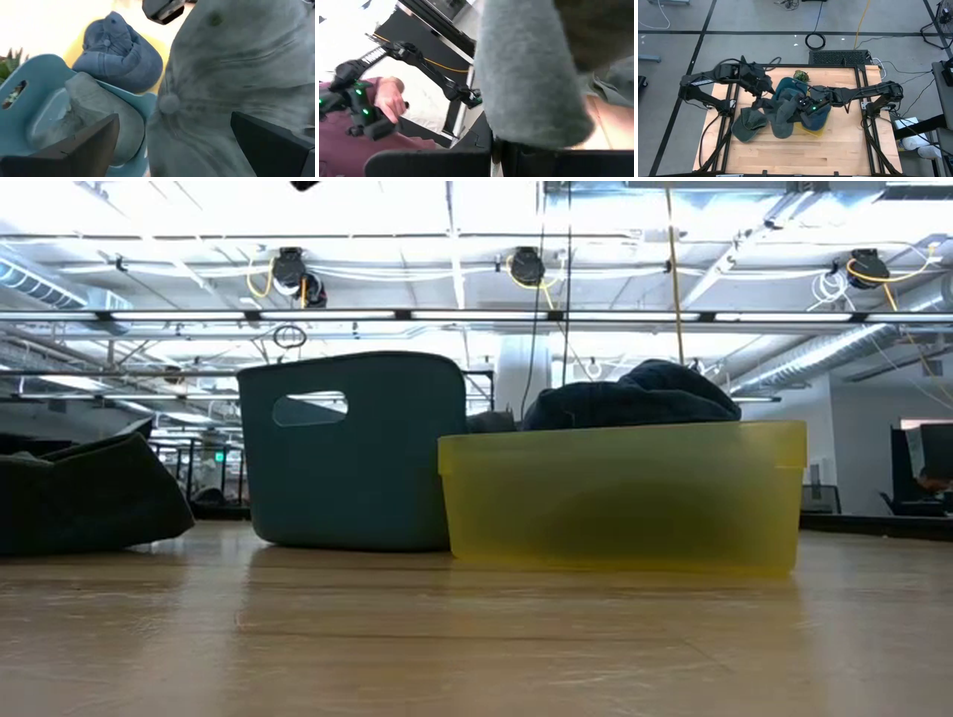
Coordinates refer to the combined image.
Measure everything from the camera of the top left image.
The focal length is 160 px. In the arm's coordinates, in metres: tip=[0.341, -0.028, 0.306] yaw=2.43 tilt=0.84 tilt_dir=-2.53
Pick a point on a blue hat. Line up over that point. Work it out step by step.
Blue hat: at (118, 54)
Where the gripper would land: (131, 152)
Error right in the picture ≈ -0.052 m
Error up in the picture ≈ 0.202 m
Picture right, in the arm's axes = (cos(yaw), sin(yaw)) = (cos(2.43), sin(2.43)) = (-0.757, 0.653)
Picture up, in the arm's axes = (-sin(yaw), cos(yaw)) = (-0.653, -0.757)
Move = error right × picture right + error up × picture up = -0.052 × (-0.757, 0.653) + 0.202 × (-0.653, -0.757) = (-0.093, -0.187) m
Goal = tip + move = (0.341, -0.028) + (-0.093, -0.187) = (0.248, -0.215) m
Distance to move = √((-0.093)² + (-0.187)²) = 0.209 m
Lined up before moving (within 0.02 m)? 0.209 ≥ 0.02, so no
